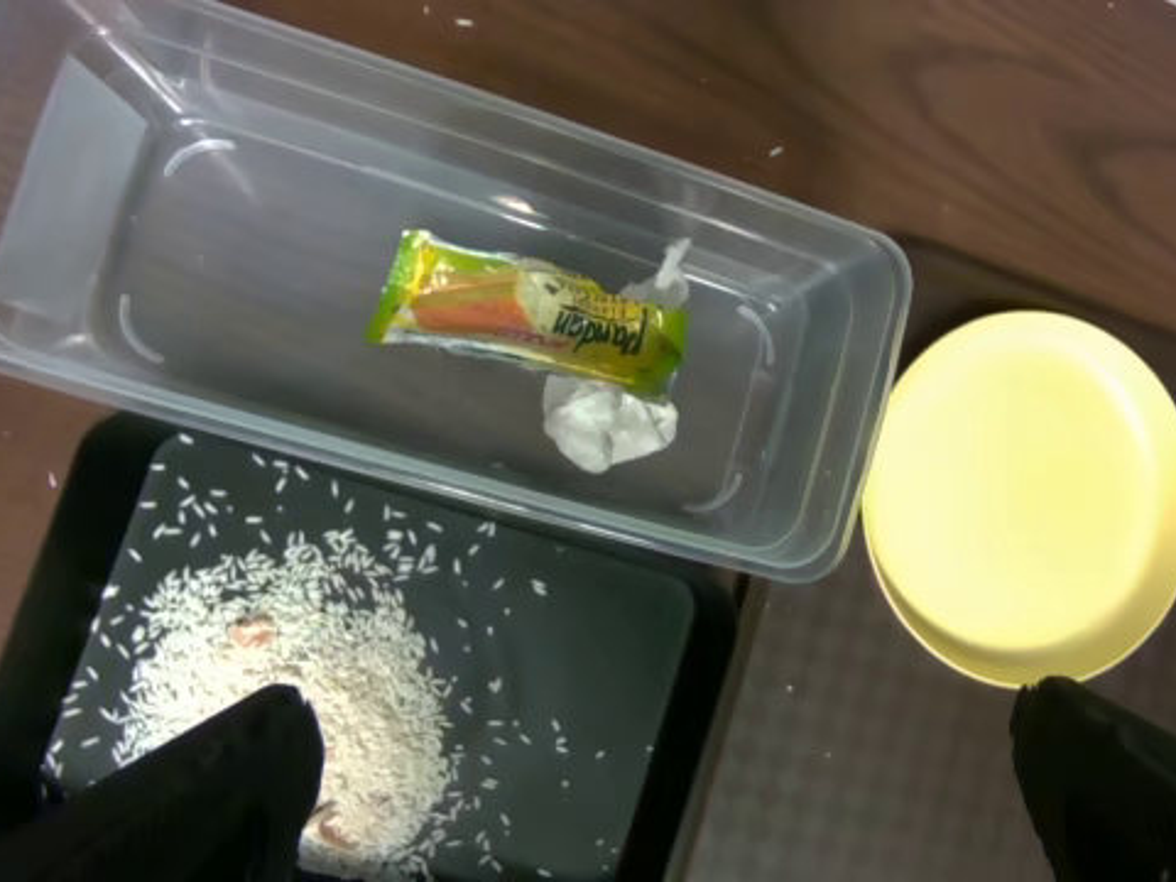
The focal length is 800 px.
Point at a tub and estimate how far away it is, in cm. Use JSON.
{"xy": [18, 322], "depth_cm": 30.7}
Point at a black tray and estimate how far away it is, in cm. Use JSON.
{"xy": [584, 662], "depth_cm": 37.0}
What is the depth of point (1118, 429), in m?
0.419
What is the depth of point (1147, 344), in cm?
43.1
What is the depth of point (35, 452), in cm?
33.3
